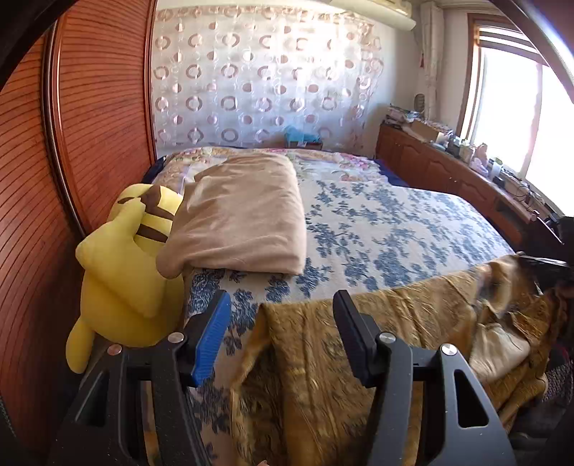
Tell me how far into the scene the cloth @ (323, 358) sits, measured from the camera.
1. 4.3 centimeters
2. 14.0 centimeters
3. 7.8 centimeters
2
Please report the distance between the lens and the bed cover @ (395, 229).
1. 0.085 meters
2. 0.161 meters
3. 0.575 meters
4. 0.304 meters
4
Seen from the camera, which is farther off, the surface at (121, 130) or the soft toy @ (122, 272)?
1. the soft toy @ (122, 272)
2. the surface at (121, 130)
2
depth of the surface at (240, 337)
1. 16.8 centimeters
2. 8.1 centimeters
1
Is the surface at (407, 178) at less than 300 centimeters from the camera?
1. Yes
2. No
1
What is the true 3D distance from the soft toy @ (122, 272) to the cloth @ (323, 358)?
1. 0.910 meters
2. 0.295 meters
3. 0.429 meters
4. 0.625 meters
2
